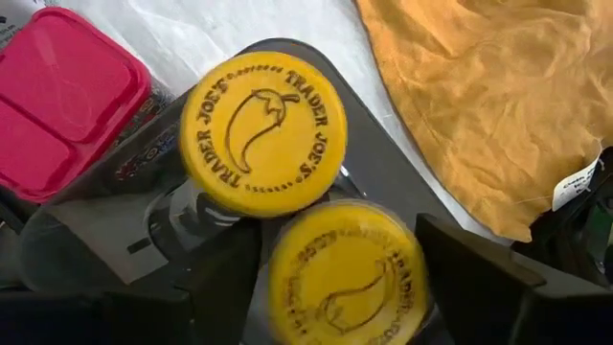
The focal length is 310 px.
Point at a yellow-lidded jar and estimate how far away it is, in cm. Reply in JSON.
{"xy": [348, 296], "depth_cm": 8.2}
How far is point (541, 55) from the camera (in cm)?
19.3
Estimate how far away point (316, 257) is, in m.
0.081
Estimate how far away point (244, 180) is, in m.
0.080
